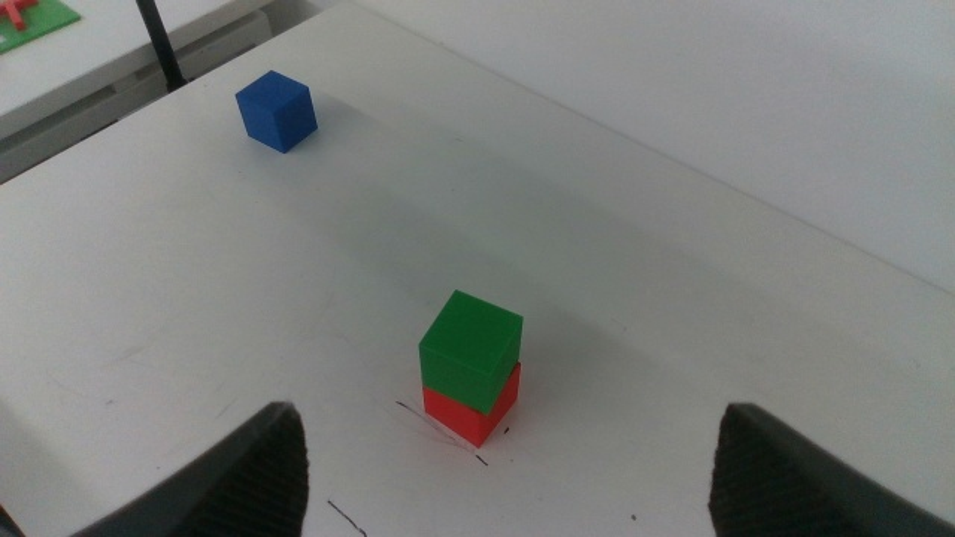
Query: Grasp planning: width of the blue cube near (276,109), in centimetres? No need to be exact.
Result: 8cm
